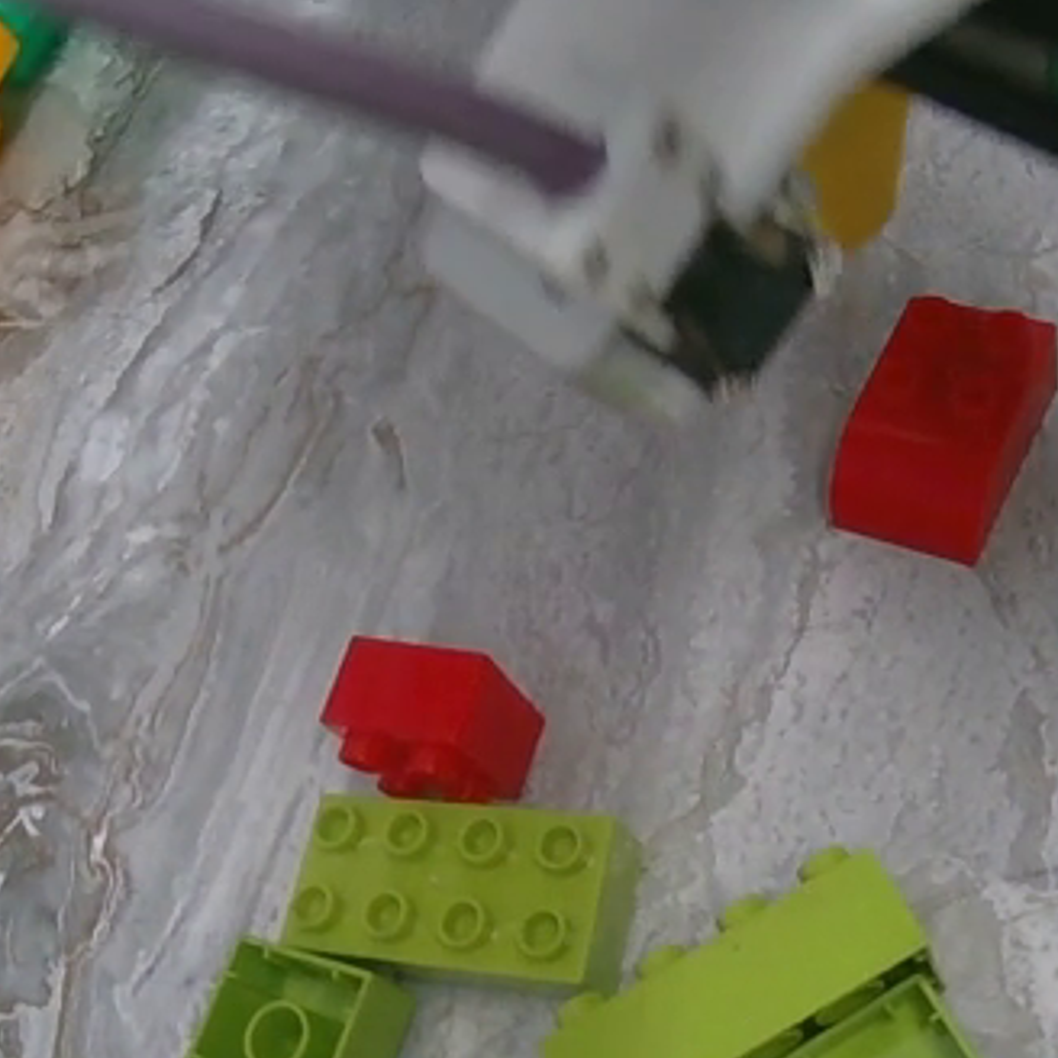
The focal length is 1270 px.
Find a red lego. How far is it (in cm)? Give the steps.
Location: (946, 420)
Edges: (891, 541), (992, 314)
Apparent span = √((992 - 891)² + (541 - 314)²) = 248 px
Real span ≈ 4.9 cm
Distance = focal length × real span / apparent span = 1270 × 4.9 / 248 = 25.1 cm
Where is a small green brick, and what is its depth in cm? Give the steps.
Location: (479, 891)
Edges: (300, 869), (630, 910)
Apparent span = √((630 - 300)² + (910 - 869)²) = 333 px
Real span ≈ 6.6 cm
Distance = focal length × real span / apparent span = 1270 × 6.6 / 333 = 25.2 cm
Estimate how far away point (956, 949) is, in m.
0.224
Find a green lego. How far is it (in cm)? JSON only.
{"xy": [295, 1053], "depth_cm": 22.8}
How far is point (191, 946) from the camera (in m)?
0.271
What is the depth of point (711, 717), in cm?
25.8
